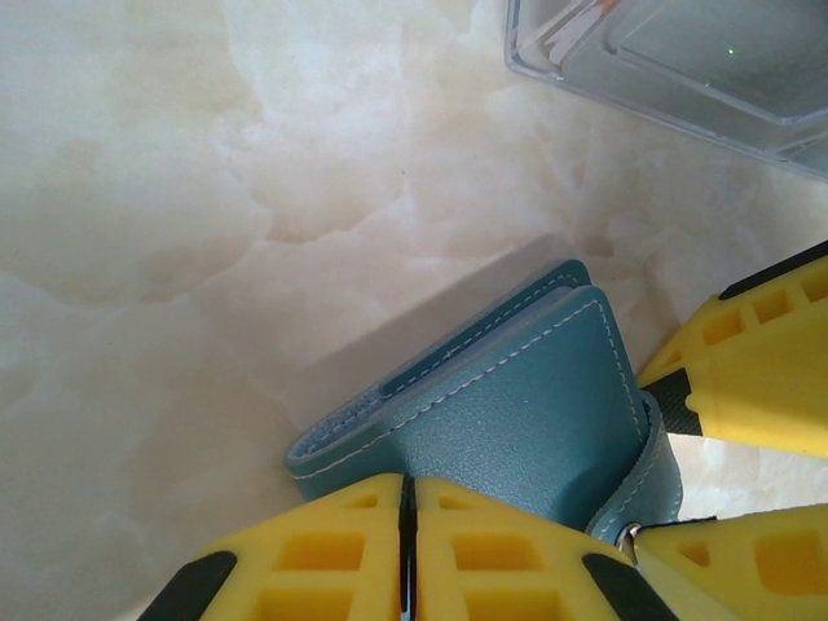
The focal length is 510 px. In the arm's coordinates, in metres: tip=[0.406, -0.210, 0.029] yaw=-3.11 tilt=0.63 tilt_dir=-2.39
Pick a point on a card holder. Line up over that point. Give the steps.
Card holder: at (518, 400)
Where the gripper would land: (376, 475)
Gap right in the picture: about 0.024 m
Gap up in the picture: about 0.016 m
Picture right, in the arm's axes = (cos(yaw), sin(yaw)) = (cos(-3.11), sin(-3.11)) = (-1.000, -0.032)
Picture up, in the arm's axes = (-sin(yaw), cos(yaw)) = (0.032, -1.000)
Move = gap right * picture right + gap up * picture up = 0.024 * (-1.000, -0.032) + 0.016 * (0.032, -1.000) = (-0.023, -0.017) m
Target = tip + move = (0.406, -0.210) + (-0.023, -0.017) = (0.383, -0.227) m
Distance to move = sqrt((-0.023)^2 + (-0.017)^2) = 0.029 m
Already lined up (within 0.02 m)? 0.029 >= 0.02, so no
